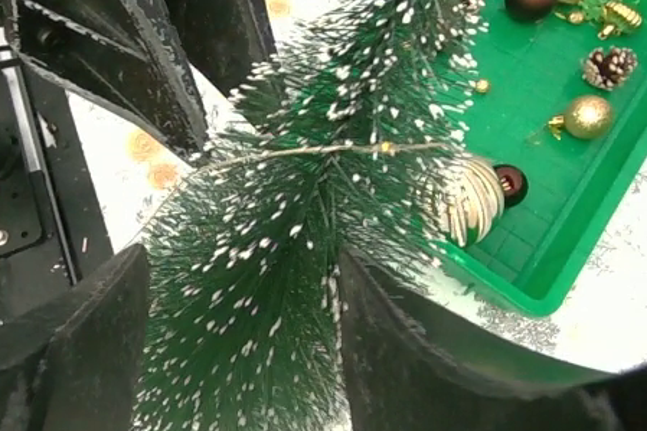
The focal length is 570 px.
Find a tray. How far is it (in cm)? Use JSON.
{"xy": [523, 268], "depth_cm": 46.0}
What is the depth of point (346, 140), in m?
0.144
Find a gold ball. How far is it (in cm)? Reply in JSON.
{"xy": [588, 114], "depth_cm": 47.9}
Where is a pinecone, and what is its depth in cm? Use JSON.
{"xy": [607, 69], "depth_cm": 49.9}
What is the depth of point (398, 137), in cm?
14.8
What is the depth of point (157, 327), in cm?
15.5
